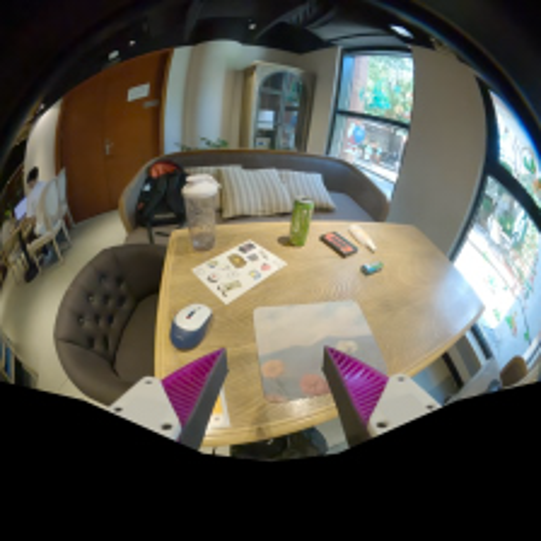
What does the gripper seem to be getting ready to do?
It seems to be getting ready to handle or arrange the items on the table, though it isn't holding anything yet.
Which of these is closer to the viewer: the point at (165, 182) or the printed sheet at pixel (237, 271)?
the printed sheet at pixel (237, 271)
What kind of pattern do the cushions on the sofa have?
The cushions have a striped pattern.
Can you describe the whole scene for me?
A two-jawed gripper with purple inner surfaces reaches over a wooden table holding a mouse, a mat, a sheet of small pictures, a can and a few other small items. Behind the table is a dark sofa with cushions and a backpack, and a dark tufted armchair stands to the left. There are large windows on the right and a brown wooden door at the back left.
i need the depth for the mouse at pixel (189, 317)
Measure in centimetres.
39.3 cm
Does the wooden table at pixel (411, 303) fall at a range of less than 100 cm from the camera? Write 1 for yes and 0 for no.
1
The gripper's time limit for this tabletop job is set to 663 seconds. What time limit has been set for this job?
663 seconds
